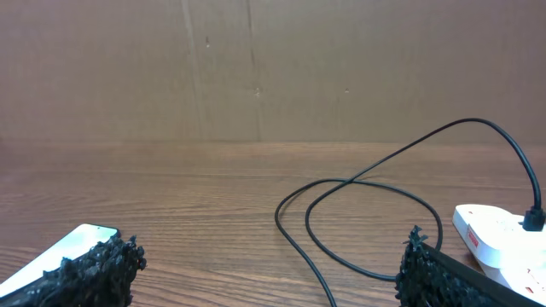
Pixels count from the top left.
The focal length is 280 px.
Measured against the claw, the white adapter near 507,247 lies right.
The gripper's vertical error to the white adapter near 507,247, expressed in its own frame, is 11.7 centimetres down.
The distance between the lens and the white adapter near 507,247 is 25.7 centimetres.
